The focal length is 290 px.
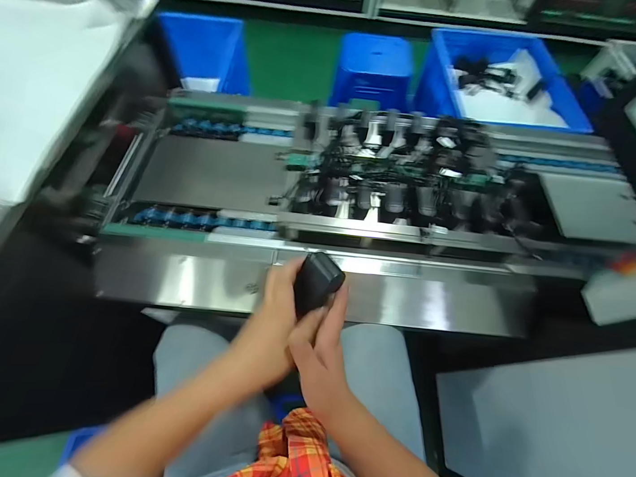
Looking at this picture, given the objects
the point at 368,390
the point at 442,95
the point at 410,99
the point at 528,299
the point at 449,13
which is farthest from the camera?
the point at 449,13

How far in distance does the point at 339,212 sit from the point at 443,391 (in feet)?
2.37

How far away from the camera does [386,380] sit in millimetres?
522

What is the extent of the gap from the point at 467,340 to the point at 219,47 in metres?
1.35

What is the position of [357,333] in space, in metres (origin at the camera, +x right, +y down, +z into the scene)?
(0.077, 0.183, 0.553)

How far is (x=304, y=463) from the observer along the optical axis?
0.956 ft

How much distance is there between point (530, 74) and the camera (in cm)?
109.2

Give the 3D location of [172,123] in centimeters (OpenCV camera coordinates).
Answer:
(-37.1, -29.3, 73.4)

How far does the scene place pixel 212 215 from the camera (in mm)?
621

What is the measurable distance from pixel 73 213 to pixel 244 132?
39.9cm

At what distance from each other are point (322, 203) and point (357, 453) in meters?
0.40

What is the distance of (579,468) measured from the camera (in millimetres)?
541

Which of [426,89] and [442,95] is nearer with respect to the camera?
[442,95]

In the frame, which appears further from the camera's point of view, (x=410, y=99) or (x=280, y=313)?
(x=410, y=99)

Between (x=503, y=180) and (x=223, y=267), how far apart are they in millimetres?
590

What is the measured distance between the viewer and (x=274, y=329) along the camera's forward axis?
0.30m

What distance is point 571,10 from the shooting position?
1818 mm

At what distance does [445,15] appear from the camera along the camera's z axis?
6.042 ft

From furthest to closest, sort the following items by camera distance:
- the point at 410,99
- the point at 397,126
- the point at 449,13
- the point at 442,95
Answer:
the point at 449,13 > the point at 410,99 > the point at 442,95 > the point at 397,126

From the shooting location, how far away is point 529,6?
184.6 cm

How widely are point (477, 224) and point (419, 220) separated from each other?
4.31 inches

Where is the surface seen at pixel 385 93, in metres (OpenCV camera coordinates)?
(0.280, -0.600, 1.190)
